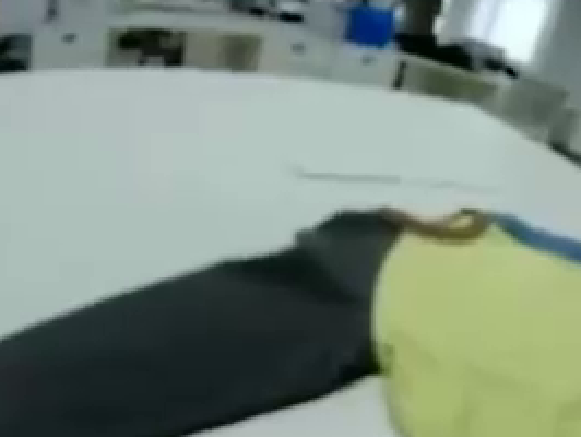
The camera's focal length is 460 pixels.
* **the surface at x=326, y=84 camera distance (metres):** 1.087
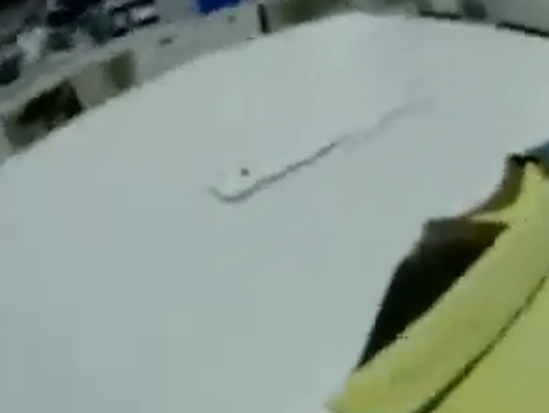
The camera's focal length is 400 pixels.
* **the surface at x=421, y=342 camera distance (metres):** 0.150
